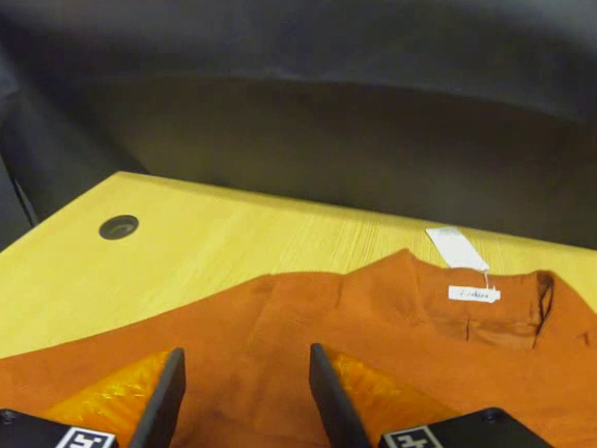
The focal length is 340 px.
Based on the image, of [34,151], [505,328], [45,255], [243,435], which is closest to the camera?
[243,435]

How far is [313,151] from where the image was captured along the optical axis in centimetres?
36.5

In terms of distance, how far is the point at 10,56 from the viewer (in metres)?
0.306

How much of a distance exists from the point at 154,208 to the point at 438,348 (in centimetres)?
37.6

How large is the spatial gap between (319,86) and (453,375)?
0.306 m

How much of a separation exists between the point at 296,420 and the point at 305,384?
32 mm

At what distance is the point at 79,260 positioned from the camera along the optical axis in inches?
12.30

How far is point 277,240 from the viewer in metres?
0.361

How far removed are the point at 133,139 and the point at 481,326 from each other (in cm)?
49.3

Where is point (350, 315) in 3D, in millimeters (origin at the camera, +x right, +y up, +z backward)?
(45, -85, -263)

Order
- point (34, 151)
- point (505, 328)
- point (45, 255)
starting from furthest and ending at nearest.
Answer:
1. point (34, 151)
2. point (45, 255)
3. point (505, 328)

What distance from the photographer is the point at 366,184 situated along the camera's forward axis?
0.381 metres

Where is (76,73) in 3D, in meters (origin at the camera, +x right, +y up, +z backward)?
(-0.291, 0.234, -0.329)

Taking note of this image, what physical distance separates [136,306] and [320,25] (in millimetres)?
336

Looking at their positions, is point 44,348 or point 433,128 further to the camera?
point 433,128

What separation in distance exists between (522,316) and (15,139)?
0.775m

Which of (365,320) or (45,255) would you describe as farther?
(45,255)

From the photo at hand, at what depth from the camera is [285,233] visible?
0.371 meters

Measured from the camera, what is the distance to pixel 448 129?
0.290 meters

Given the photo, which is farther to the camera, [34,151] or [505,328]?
[34,151]

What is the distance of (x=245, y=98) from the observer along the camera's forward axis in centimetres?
32.6

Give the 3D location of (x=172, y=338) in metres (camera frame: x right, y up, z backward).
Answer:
(-0.097, -0.105, -0.237)

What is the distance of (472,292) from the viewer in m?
0.285
